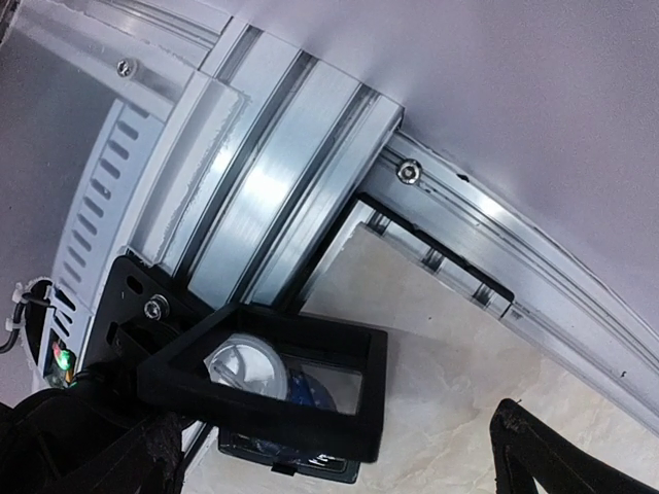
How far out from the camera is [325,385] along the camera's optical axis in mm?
153

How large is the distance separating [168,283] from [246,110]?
8.7 cm

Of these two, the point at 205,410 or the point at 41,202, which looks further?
the point at 41,202

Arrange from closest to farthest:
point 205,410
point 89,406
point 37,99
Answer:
point 205,410 → point 89,406 → point 37,99

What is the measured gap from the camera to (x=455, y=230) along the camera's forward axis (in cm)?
18.8

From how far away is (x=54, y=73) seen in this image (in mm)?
159

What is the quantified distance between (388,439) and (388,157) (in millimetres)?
145

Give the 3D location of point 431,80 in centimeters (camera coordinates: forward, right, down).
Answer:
(10.1, 3.1, -5.1)

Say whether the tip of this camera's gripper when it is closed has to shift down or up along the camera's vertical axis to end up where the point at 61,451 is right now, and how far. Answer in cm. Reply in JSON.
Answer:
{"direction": "down", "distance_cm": 3.9}

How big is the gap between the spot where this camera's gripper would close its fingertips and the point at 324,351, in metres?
0.05

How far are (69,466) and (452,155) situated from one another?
231 mm

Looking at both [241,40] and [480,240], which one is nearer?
[241,40]

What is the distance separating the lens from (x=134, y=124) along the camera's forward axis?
15.5cm

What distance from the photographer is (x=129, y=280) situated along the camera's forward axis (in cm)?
15.9

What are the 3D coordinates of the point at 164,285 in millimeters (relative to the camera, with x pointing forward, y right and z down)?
(157, -77, 18)

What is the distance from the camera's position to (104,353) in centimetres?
16.9

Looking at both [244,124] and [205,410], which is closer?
[205,410]

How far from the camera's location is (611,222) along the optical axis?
0.10 meters

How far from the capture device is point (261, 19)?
0.416 feet

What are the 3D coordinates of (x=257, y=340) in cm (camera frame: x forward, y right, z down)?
(14.2, -2.9, 3.7)

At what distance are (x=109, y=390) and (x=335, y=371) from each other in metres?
0.12

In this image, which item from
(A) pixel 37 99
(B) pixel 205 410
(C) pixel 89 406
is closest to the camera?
(B) pixel 205 410

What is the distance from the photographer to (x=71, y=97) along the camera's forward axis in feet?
0.52

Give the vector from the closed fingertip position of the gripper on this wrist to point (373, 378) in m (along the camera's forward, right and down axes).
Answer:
(0.010, 0.012, -0.011)

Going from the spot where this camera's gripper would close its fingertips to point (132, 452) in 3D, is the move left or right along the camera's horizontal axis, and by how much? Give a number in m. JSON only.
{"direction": "left", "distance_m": 0.048}

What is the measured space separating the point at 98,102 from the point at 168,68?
4.9 cm

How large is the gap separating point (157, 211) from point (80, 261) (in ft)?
0.21
